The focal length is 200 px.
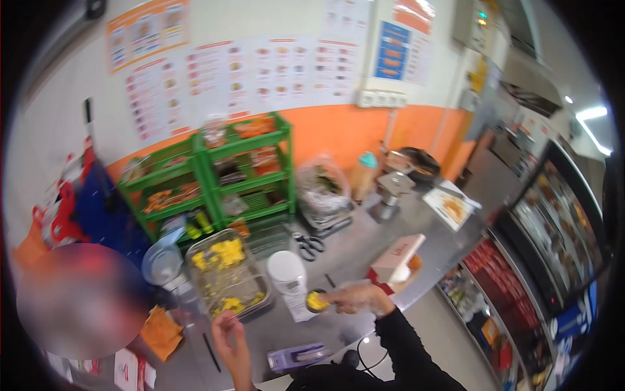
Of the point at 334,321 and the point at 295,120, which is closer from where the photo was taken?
the point at 334,321

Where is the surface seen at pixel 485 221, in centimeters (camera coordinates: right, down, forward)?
(115.7, 12.6, 97.1)

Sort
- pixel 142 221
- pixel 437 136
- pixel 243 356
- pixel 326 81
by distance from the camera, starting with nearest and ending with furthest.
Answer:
pixel 243 356 < pixel 142 221 < pixel 326 81 < pixel 437 136

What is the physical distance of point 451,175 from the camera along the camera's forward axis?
67.65 inches

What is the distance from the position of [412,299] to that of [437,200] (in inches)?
22.12

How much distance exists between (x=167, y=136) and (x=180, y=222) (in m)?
0.323

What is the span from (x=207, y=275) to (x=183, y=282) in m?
0.109

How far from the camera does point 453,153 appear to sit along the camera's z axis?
1541mm

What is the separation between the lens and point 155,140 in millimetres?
506

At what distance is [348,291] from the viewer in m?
0.389

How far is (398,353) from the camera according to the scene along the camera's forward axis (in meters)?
0.333

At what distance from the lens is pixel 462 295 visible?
1177 mm

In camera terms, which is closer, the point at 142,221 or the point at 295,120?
the point at 142,221

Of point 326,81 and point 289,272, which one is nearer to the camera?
point 289,272

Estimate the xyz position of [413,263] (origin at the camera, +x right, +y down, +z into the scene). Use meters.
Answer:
(0.357, 0.216, 0.626)

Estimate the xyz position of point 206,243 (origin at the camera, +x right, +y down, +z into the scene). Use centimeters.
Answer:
(-37.0, 14.1, 62.0)

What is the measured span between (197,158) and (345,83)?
2.115 feet

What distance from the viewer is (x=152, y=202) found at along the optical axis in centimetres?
56.1

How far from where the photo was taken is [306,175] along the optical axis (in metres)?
0.803

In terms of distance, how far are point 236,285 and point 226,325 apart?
309 mm

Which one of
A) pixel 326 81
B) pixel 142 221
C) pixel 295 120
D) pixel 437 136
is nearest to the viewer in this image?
pixel 142 221

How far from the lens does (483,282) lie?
966 mm

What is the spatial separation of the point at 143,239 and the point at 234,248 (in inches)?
14.00
